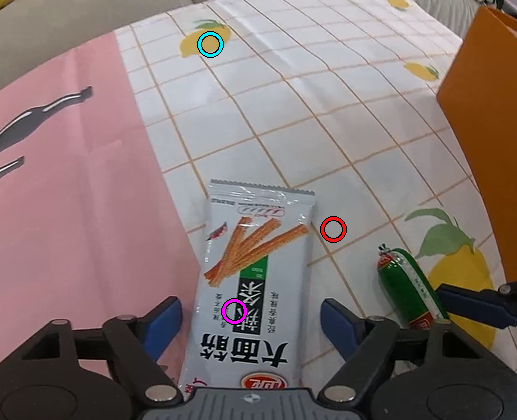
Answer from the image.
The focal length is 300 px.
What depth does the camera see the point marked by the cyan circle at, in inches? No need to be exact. Around 11 inches.
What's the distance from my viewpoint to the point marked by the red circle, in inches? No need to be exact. Around 7 inches.
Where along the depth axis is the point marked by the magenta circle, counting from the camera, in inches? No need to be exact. Around 6 inches.
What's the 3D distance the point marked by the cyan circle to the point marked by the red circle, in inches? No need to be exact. Around 9 inches.
